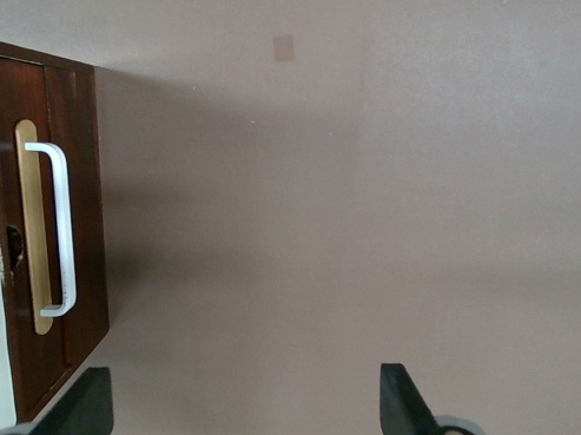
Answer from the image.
Measured from the fingertips, the handle at (52, 310) is 36.1 cm away.
